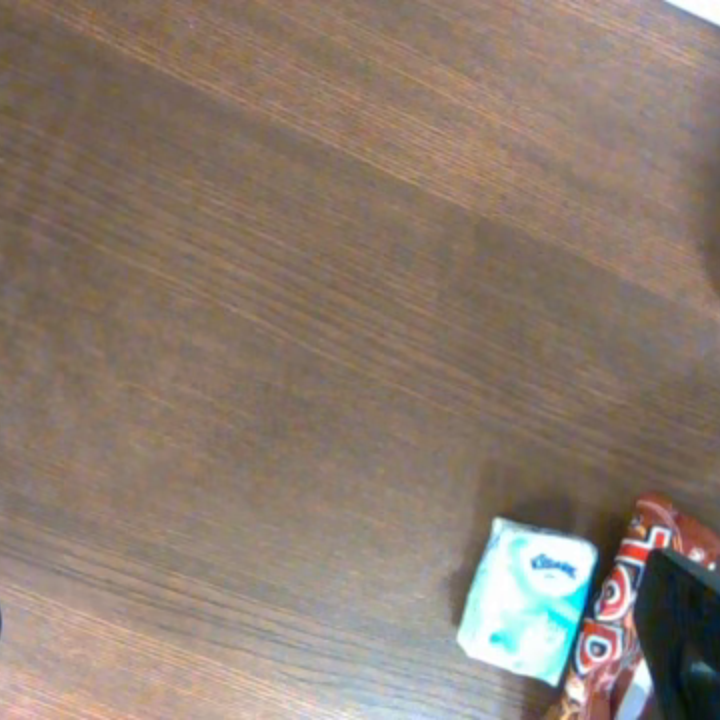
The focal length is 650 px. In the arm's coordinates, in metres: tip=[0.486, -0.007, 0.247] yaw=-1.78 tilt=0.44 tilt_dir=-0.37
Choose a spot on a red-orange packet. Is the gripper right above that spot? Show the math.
Red-orange packet: pixel (607, 659)
Going straight down, the gripper lands at: (283, 414)
Offset right in the picture ≈ 0.170 m
Offset up in the picture ≈ -0.125 m
Picture right, in the arm's axes = (cos(yaw), sin(yaw)) = (cos(-1.78), sin(-1.78)) = (-0.208, -0.978)
Picture up, in the arm's axes = (-sin(yaw), cos(yaw)) = (0.978, -0.208)
Move = offset right × picture right + offset up × picture up = 0.170 × (-0.208, -0.978) + (-0.125) × (0.978, -0.208) = (-0.158, -0.140) m
Goal = tip + move = (0.486, -0.007) + (-0.158, -0.140) = (0.328, -0.147) m
Distance to move = √((-0.158)² + (-0.140)²) = 0.211 m
Lined up (within 0.02 m)? 0.211 ≥ 0.02, so no
